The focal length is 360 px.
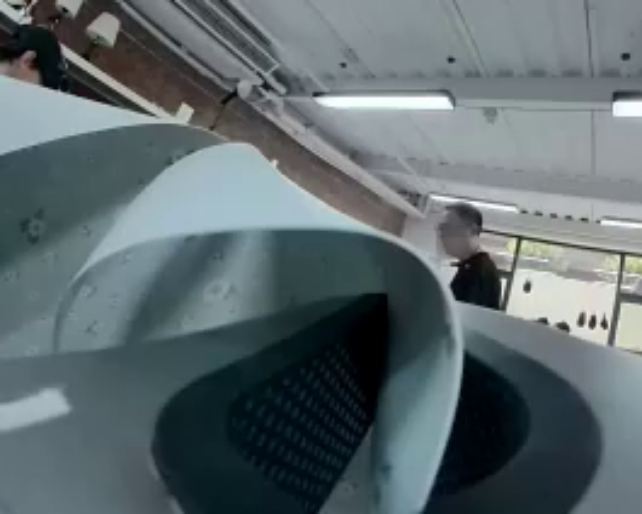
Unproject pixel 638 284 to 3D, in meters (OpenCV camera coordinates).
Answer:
(4.751, 0.810, 4.581)

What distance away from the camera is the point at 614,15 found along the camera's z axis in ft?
3.945

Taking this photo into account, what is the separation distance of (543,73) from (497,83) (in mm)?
337

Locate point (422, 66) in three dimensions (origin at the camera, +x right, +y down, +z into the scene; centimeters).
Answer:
(73.7, -138.6, 237.7)

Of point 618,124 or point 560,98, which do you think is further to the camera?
point 618,124

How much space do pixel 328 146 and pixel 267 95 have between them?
1089mm

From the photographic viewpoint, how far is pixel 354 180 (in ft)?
18.002

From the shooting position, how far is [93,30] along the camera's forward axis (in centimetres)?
198.5

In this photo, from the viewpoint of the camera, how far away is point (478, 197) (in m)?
4.684

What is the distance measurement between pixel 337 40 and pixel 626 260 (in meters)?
5.524

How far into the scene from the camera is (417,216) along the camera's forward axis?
6.084 metres

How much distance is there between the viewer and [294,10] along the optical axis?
224.3cm

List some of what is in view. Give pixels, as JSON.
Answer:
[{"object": "cloth", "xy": [180, 243]}]

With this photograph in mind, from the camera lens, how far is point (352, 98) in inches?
101.52

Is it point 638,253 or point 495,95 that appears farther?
point 638,253

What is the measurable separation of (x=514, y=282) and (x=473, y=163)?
2706 mm

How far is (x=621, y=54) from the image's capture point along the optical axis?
56.50 inches
